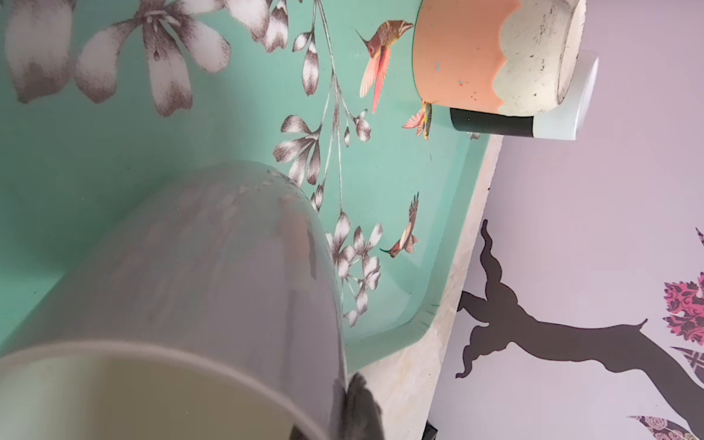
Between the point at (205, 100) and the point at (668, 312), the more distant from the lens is the point at (668, 312).
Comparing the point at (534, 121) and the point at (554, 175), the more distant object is the point at (554, 175).
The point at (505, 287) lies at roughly 66.8cm from the camera.
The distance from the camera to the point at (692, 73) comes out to 53.1cm.
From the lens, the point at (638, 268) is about 57.2cm away.
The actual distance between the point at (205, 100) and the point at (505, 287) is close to 61.2cm.
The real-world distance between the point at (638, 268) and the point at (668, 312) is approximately 5.9cm.
